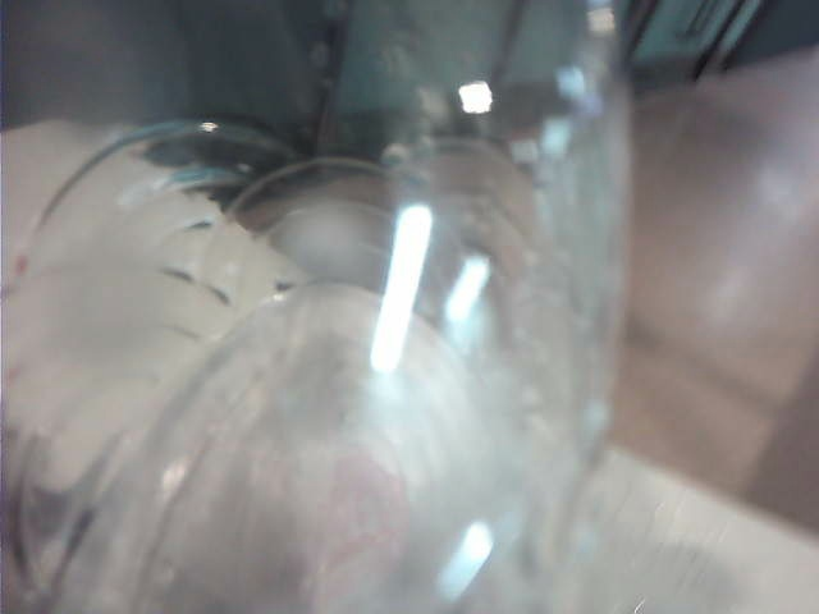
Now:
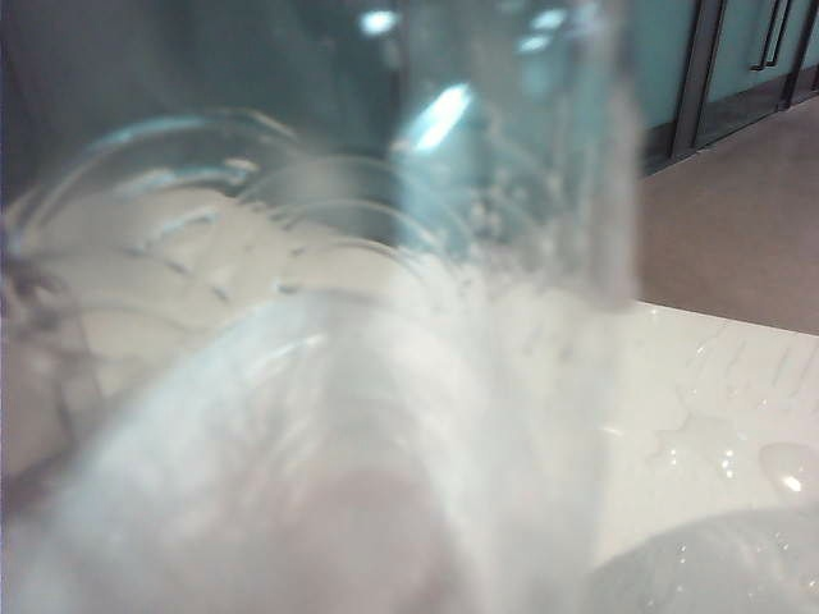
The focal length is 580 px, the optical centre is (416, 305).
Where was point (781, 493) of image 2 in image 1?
out of view
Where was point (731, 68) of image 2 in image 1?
[660, 30]
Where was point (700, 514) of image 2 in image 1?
out of view
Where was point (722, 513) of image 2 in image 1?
out of view
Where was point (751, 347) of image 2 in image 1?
[633, 487]
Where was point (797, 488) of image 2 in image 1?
out of view
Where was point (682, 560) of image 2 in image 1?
out of view
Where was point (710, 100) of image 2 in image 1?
[633, 58]
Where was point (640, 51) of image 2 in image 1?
out of view
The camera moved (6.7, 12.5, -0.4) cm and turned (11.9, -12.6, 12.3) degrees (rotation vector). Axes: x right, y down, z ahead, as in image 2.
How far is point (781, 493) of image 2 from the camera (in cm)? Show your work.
In image 1: out of view, so can't triangulate
Depth ≈ 22.6 cm
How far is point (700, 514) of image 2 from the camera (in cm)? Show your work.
In image 1: out of view, so can't triangulate
Depth ≈ 21.8 cm
